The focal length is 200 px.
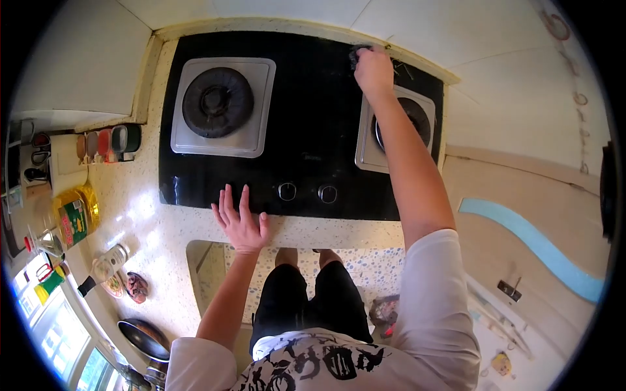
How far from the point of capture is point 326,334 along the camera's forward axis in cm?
44.4

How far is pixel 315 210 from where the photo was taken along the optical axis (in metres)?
0.879

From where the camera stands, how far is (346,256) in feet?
4.772

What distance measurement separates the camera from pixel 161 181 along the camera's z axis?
178.3 cm

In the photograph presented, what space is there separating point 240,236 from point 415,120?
0.507 m

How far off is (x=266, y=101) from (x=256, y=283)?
1370 mm

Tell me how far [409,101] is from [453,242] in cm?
37.0

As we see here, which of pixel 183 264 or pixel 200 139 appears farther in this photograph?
pixel 183 264

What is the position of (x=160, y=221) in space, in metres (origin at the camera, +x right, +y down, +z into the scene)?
(-0.405, 0.082, 0.438)

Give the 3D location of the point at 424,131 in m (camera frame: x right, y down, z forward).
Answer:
(0.296, -0.153, 0.436)

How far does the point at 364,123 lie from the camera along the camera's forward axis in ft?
1.463

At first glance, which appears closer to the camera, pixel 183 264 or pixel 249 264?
pixel 249 264

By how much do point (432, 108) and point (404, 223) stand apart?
0.395m

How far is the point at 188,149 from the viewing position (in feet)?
1.306

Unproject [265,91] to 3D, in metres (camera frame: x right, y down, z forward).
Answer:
(-0.095, -0.221, 0.401)

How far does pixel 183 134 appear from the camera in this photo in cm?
38.9

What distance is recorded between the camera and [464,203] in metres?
1.074

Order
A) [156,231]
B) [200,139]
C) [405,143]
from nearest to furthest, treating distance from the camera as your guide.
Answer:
[405,143] < [200,139] < [156,231]

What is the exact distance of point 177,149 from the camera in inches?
15.46

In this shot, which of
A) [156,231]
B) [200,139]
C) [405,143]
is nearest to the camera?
[405,143]

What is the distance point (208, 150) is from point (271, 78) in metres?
0.214

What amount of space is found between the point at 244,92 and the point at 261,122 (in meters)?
0.079

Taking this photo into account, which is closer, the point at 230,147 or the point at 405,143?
the point at 405,143
